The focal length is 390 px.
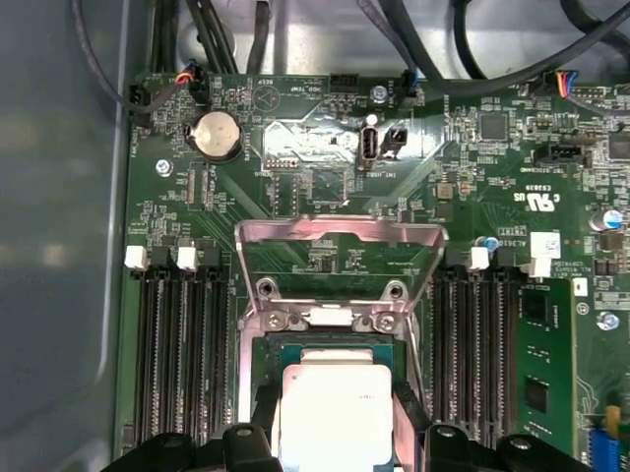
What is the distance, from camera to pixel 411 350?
6.46 inches

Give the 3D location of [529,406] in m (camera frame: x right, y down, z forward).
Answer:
(0.085, 0.066, 0.152)

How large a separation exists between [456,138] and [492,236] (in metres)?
0.047

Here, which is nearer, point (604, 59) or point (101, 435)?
point (101, 435)

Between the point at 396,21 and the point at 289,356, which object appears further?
the point at 289,356

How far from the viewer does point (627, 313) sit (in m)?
0.169

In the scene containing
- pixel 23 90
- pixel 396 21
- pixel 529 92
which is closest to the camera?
pixel 23 90

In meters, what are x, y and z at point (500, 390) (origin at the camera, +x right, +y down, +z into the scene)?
(0.078, 0.063, 0.162)

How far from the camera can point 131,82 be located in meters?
0.172

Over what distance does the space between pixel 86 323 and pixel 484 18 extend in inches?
8.92

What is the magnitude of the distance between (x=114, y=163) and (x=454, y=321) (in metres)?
0.158

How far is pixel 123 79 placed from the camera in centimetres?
16.7

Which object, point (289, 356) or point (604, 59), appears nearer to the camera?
point (289, 356)

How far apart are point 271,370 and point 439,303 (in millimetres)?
76

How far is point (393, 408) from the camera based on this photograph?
0.479 feet

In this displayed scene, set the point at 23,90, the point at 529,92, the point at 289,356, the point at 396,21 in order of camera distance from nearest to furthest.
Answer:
the point at 23,90 → the point at 396,21 → the point at 289,356 → the point at 529,92

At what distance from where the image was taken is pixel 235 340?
165 mm

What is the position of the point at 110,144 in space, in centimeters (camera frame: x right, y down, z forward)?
(-8.4, -4.0, 16.2)

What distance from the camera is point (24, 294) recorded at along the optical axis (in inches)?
4.41

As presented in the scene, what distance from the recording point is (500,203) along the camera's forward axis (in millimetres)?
172

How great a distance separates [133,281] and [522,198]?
17.3 cm

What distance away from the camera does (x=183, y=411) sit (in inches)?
6.39

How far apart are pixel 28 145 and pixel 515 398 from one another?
0.641 ft
